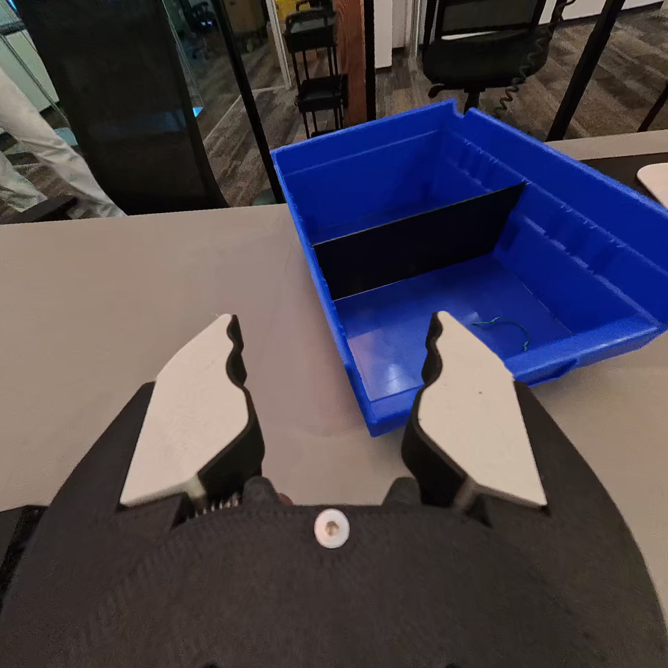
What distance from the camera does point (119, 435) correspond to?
6.9cm

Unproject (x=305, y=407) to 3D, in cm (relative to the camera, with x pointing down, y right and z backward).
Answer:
(6.3, -2.4, -23.9)

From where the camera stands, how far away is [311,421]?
231 millimetres

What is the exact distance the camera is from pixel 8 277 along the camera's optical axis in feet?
1.721

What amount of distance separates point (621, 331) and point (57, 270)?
77.7 centimetres

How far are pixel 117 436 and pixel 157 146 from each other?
88.6cm

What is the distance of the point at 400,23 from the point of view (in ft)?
10.033

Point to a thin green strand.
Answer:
(498,318)

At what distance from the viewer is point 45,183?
8.413ft

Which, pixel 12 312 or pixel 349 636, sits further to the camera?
pixel 12 312

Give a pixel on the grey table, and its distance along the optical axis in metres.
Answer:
(126, 296), 0.443 metres

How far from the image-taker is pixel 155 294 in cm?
43.7

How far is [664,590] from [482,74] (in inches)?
66.82

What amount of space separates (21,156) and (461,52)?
4470mm

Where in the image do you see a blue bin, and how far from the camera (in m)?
(578, 231), 0.214 m

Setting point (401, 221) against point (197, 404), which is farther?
point (401, 221)

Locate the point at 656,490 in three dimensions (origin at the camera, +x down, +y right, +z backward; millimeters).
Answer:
(97, 200, -174)

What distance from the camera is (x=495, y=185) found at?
0.278 m

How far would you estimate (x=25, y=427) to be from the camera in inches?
13.10

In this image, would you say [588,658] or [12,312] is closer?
[588,658]
